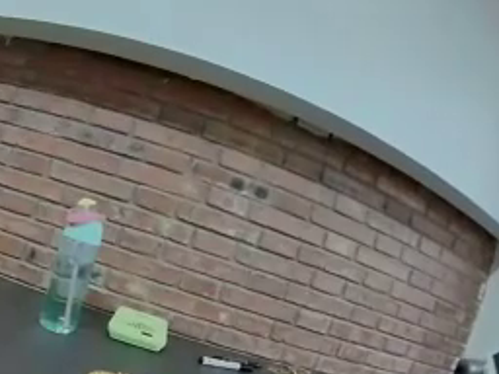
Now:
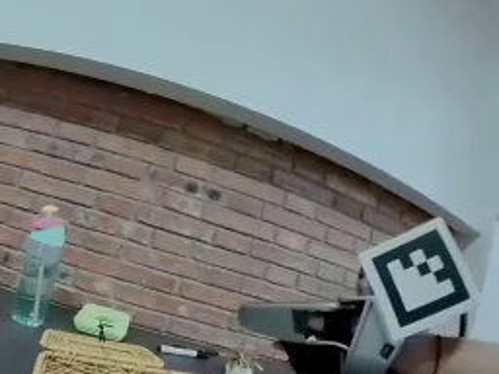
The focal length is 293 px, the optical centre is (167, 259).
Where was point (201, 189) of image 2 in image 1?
[247, 186]
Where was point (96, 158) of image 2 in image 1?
[134, 148]
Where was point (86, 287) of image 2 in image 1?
[119, 288]
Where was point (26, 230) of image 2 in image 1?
[55, 225]
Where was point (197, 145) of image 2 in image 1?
[244, 137]
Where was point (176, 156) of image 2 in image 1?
[221, 149]
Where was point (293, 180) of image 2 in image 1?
[343, 180]
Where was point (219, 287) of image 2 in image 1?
[263, 293]
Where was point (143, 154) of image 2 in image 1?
[185, 146]
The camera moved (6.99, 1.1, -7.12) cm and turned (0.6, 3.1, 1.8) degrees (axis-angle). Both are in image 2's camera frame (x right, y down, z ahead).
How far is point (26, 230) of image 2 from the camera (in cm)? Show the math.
In image 1: (55, 225)
Lens distortion: too large to triangulate
Depth by eye ≈ 83.1 cm
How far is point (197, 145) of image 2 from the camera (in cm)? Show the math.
In image 1: (244, 137)
Lens distortion: too large to triangulate
Depth by eye ≈ 85.7 cm
